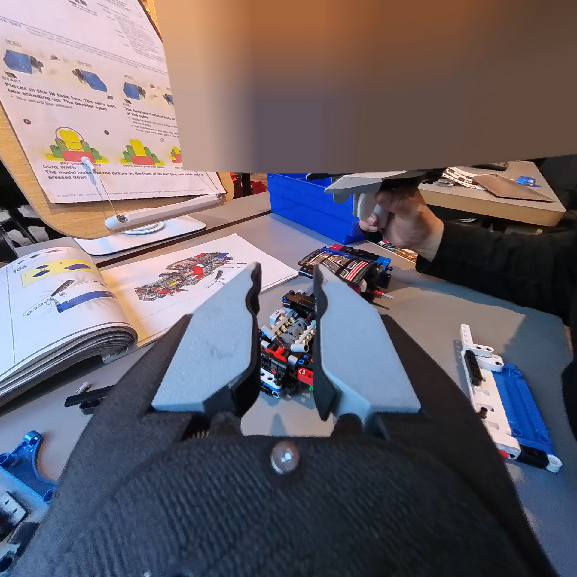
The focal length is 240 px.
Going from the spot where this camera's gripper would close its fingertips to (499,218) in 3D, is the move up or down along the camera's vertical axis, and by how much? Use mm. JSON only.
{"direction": "up", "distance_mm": 154}

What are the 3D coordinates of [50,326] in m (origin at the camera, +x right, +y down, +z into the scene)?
(-0.210, 0.033, 0.213)

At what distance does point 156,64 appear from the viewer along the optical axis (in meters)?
0.443

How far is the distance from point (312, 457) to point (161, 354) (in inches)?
2.15

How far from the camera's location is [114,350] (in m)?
0.236

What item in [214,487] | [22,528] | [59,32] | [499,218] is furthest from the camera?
[499,218]

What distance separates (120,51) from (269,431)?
0.605m

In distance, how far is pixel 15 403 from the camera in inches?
7.80

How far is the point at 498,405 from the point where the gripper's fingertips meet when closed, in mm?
222

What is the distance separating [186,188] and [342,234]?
0.309m

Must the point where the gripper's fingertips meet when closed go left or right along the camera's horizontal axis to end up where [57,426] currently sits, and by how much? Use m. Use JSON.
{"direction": "left", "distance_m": 0.177}

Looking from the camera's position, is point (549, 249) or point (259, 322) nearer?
point (259, 322)

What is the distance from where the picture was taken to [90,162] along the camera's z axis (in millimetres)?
337

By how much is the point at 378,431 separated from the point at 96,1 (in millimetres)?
711

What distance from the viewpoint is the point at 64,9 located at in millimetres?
361

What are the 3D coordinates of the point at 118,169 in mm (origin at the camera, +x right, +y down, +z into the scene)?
(-260, -183, 371)

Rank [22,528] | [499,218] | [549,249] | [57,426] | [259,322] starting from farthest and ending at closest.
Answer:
[499,218]
[549,249]
[259,322]
[57,426]
[22,528]

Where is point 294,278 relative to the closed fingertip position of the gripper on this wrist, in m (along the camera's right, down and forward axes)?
(0.010, 0.000, 0.229)

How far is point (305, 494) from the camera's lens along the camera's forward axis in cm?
4.5

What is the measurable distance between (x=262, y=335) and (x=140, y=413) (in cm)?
17.8

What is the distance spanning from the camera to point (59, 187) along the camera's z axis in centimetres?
31.5

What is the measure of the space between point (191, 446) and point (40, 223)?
2.557 meters

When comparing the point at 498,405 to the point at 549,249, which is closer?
the point at 498,405

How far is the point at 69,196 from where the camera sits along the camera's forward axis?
1.051 feet

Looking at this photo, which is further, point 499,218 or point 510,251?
point 499,218

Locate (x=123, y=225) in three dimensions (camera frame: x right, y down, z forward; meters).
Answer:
(-0.245, -0.093, 0.360)

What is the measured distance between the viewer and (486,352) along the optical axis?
0.239 meters
